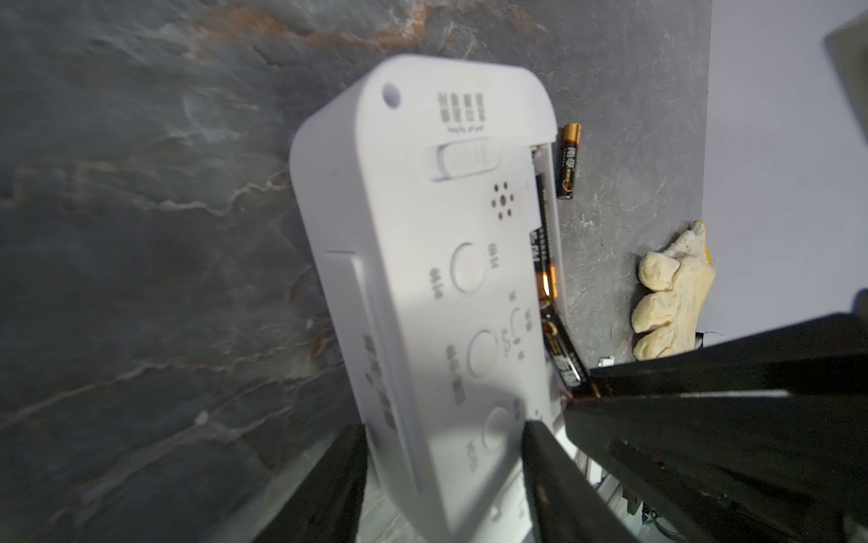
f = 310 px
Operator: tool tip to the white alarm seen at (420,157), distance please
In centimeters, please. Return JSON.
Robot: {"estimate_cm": 7.9}
